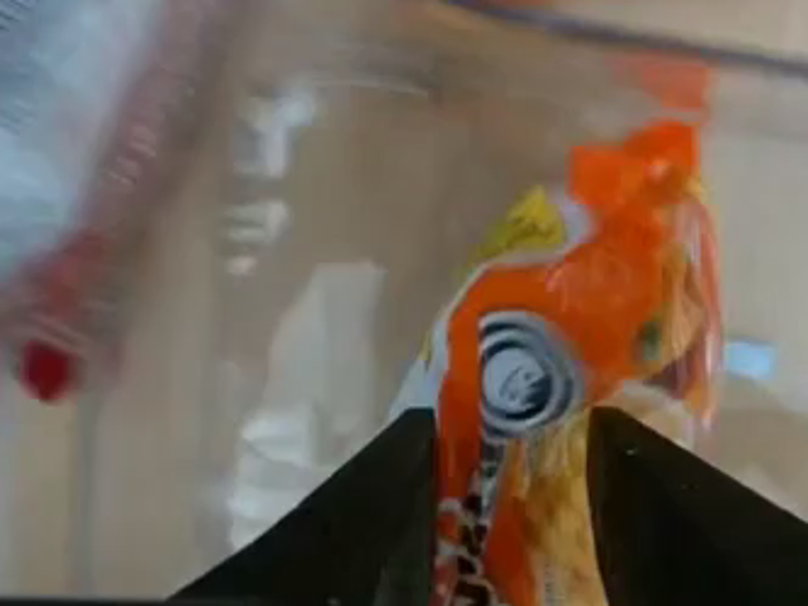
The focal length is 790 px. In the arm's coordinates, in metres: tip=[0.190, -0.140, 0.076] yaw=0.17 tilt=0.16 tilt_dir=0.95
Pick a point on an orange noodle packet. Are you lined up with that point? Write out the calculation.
Orange noodle packet: pixel (560, 329)
Where the gripper would land: (508, 437)
Gap right in the image ≈ 0.007 m
Gap up in the image ≈ 0.015 m
Image right, in the arm's axes = (cos(yaw), sin(yaw)) = (cos(0.17), sin(0.17)) = (0.986, 0.169)
Image up, in the arm's axes = (-sin(yaw), cos(yaw)) = (-0.169, 0.986)
Move = gap right × image right + gap up × image up = 0.007 × (0.986, 0.169) + 0.015 × (-0.169, 0.986) = (0.004, 0.016) m
New position = tip + move = (0.190, -0.140) + (0.004, 0.016) = (0.194, -0.124) m
Length of the move = √(0.004² + 0.016²) = 0.016 m
Lined up (within 0.02 m)? 0.016 < 0.02, so yes
